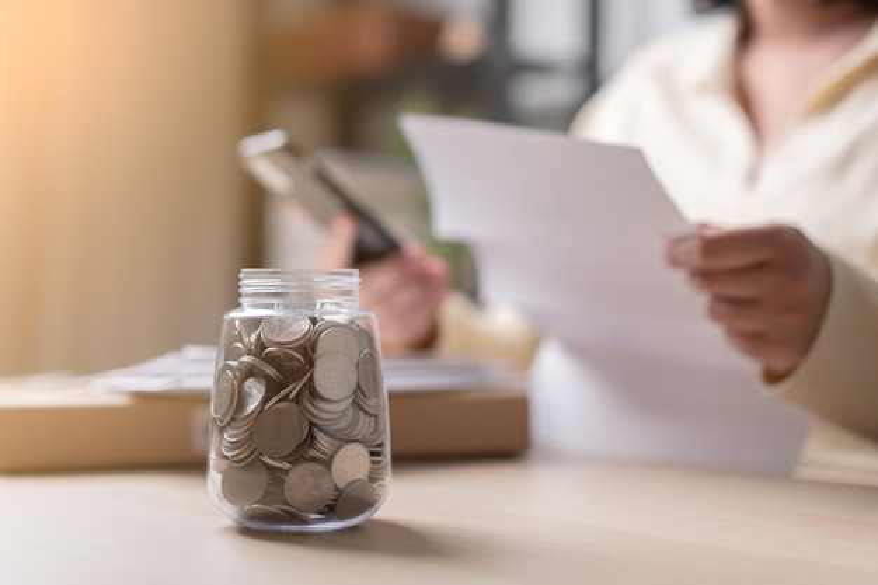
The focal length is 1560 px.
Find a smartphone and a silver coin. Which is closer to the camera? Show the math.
Smartphone: at (317, 191), depth ~ 103.0 cm
Silver coin: at (225, 393), depth ~ 64.8 cm
Comparison: 64.8 < 103.0
Closer to the camera: silver coin
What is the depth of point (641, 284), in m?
0.91
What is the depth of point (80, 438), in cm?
80.7
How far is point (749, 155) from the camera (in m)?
1.07
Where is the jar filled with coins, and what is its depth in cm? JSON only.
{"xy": [298, 404], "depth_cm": 63.3}
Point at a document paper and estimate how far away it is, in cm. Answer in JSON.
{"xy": [600, 295], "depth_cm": 94.8}
